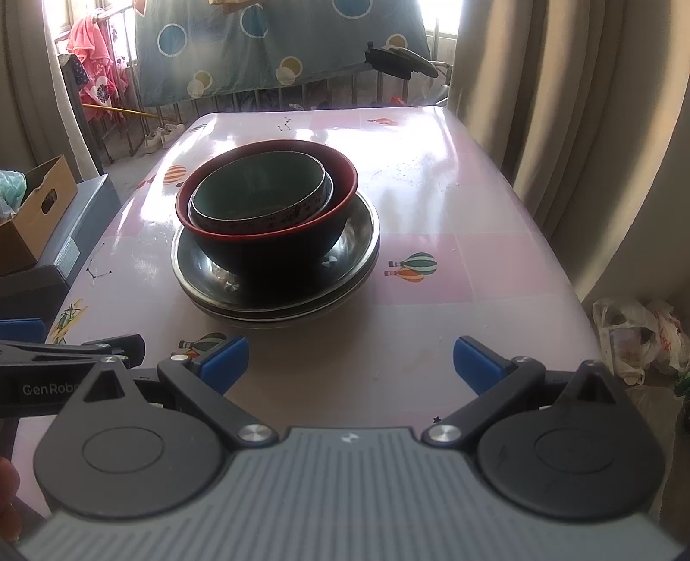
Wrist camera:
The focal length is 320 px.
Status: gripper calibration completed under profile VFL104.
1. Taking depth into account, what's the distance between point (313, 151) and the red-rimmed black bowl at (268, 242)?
14 cm
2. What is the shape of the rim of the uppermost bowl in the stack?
The rim of the uppermost bowl is round.
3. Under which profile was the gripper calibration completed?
The gripper calibration was completed under profile VFL104.
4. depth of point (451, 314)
29 cm
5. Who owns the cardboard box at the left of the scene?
The photo cannot show its owner.
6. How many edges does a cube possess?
A cube possesses twelve edges.
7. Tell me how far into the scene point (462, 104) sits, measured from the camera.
79 cm
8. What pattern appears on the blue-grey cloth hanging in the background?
The cloth is decorated with a pattern of scattered circles.
